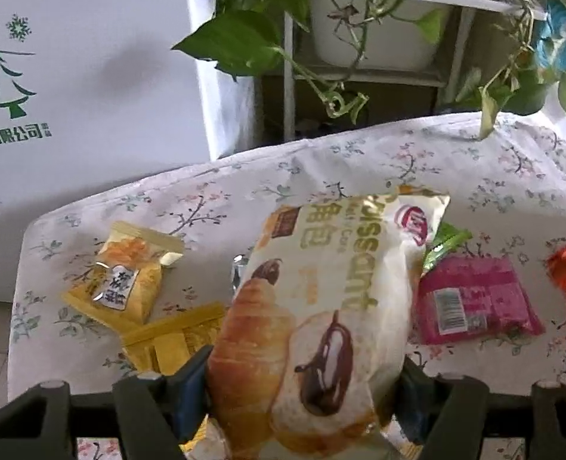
How far apart are pixel (58, 281) and pixel (223, 36) in real space, point to point? (Unit: centimetres) Tell me briefly. -> Roughly 21.5 cm in a straight line.
What is the distance between the camera and pixel (58, 281)? (Unit: centimetres) Answer in a sentence. -> The camera is 30.9 cm from pixel (58, 281).
Quick check: how far is pixel (512, 234) from pixel (82, 45)? (Unit: centimetres) Tell me briefly. -> Looks like 37.5 cm.
Is the camera more than 18 cm away from pixel (119, 56)? (Y/N) -> Y
Which is the closer of the two, pixel (297, 31) or pixel (512, 234)? Tell me briefly. -> pixel (512, 234)
camera to pixel (82, 45) longer than camera to pixel (374, 188)? (Y/N) -> N
